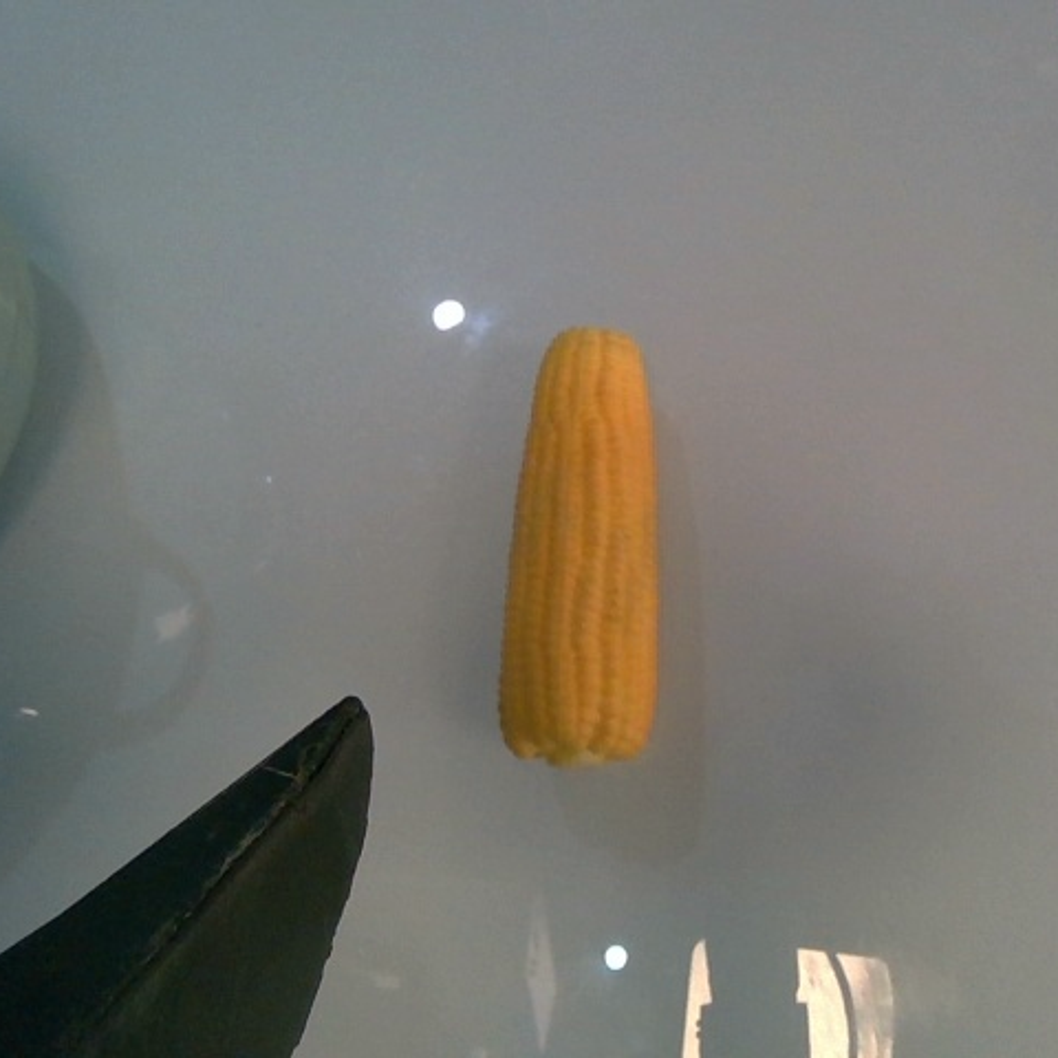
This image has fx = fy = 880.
1. How much is the width of the corn (centimeters)? Round it.
5 cm
2. In terms of depth, which comes first from the camera: the tabletop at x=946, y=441 or the corn?
The corn
